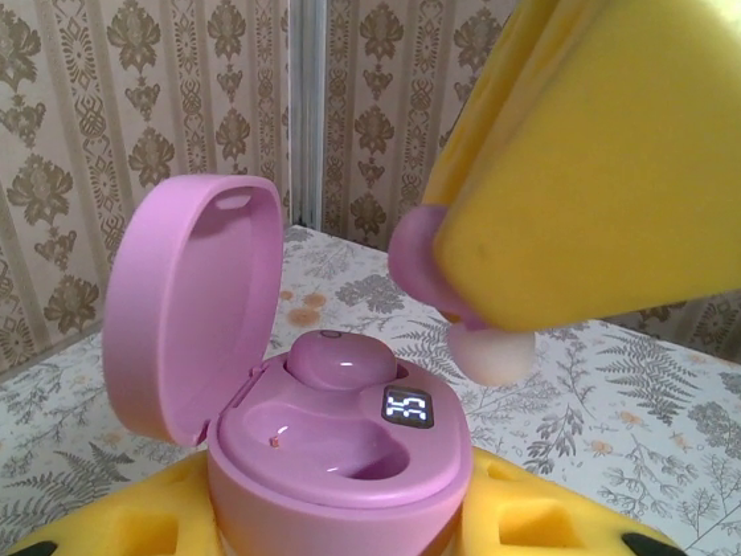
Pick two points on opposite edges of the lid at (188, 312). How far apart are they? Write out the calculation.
True size ≈ 3.6 cm
Edge pixels: (164, 438), (216, 176)
Apparent size = √((216 − 164)² + (438 − 176)²) = 267 px
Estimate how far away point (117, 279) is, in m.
0.06
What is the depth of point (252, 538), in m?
0.07
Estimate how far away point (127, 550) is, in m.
0.07
